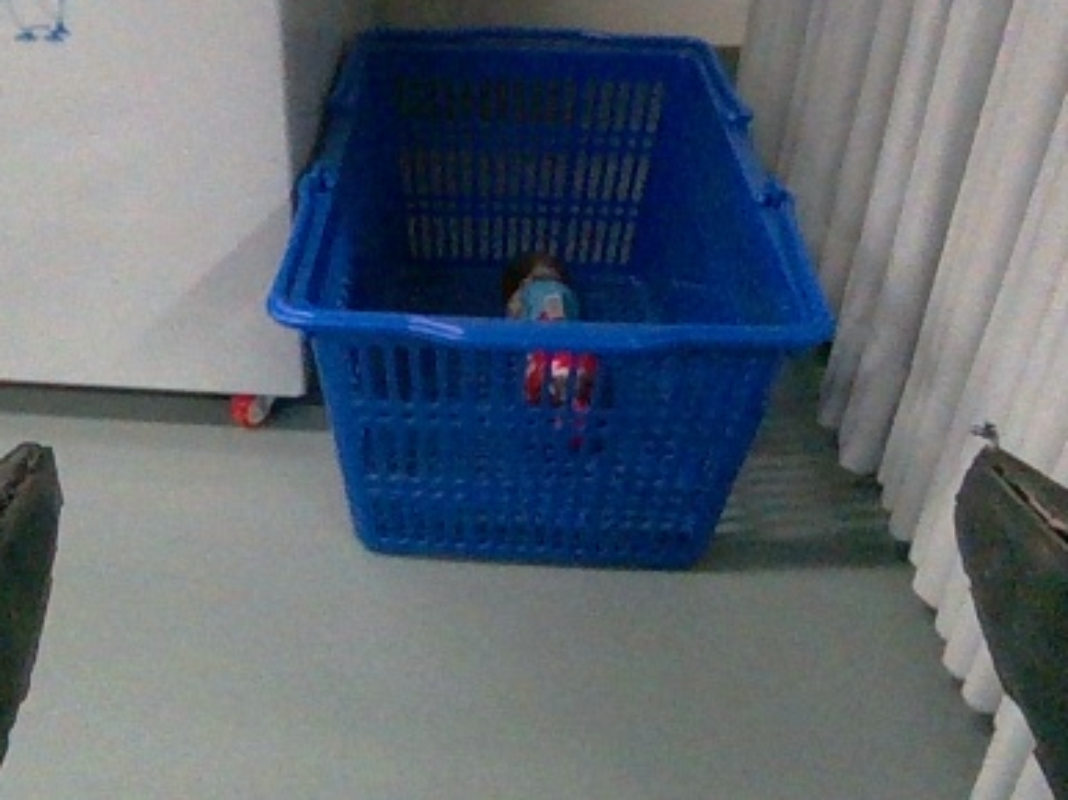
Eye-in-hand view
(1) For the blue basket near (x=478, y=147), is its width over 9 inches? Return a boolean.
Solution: true
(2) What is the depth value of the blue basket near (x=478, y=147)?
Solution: It's roughly 1.042 metres from the lens.
